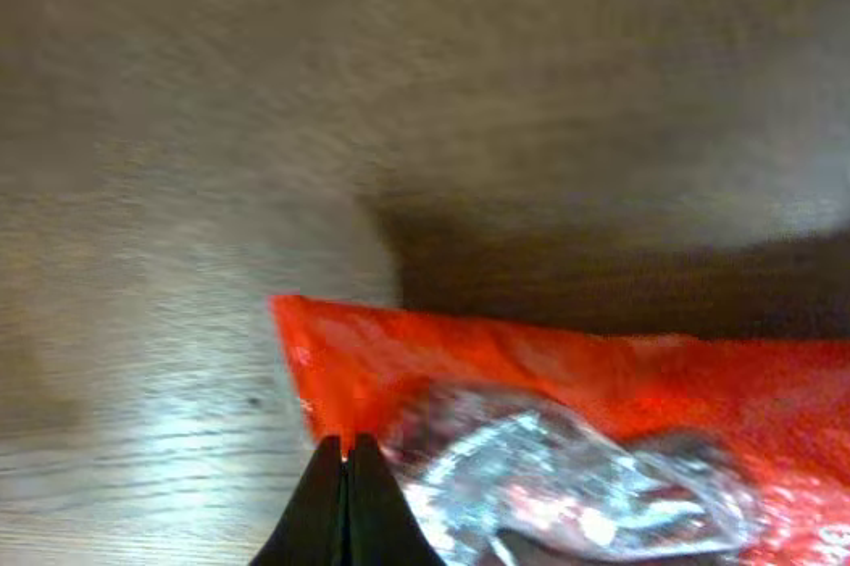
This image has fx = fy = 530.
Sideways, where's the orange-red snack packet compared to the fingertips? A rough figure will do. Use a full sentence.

To line the gripper up with the orange-red snack packet, it needs to move 85 millimetres right.

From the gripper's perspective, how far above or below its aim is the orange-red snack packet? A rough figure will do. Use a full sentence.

The TCP, moving up or down in the tool frame to center on the orange-red snack packet, needs to go 4 millimetres up.

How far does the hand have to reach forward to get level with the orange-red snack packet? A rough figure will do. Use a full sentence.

Moving straight along its axis, the tool tip reaches the level of the orange-red snack packet after 14 millimetres.

